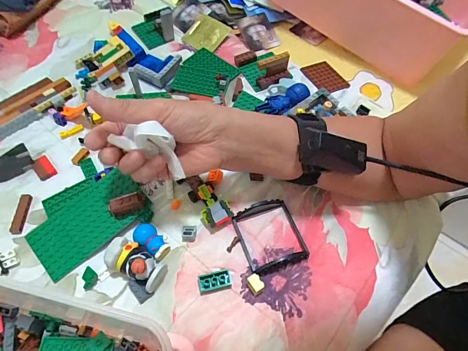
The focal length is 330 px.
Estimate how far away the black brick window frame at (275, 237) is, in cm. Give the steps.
Edge pixels: (257, 202), (283, 266)
True size ≈ 7.4 cm
Size in the image = √((283 − 257)² + (266 − 202)²) = 69 px
Distance from the camera = focal length × true size ÷ size in the image = 330 × 7.4 ÷ 69 = 35.4 cm
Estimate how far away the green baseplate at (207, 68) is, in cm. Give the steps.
Edge pixels: (178, 69), (218, 95)
True size ≈ 7.2 cm
Size in the image = √((218 − 178)² + (95 − 69)²) = 48 px
Distance from the camera = focal length × true size ÷ size in the image = 330 × 7.2 ÷ 48 = 49.5 cm
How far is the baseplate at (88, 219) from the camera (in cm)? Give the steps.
Edge pixels: (33, 253), (139, 184)
True size ≈ 14.1 cm
Size in the image = √((139 − 33)² + (253 − 184)²) = 126 px
Distance from the camera = focal length × true size ÷ size in the image = 330 × 14.1 ÷ 126 = 36.9 cm
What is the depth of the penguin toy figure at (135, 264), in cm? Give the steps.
Edge pixels: (106, 247), (163, 279)
True size ≈ 6.6 cm
Size in the image = √((163 − 106)² + (279 − 247)²) = 65 px
Distance from the camera = focal length × true size ÷ size in the image = 330 × 6.6 ÷ 65 = 33.5 cm
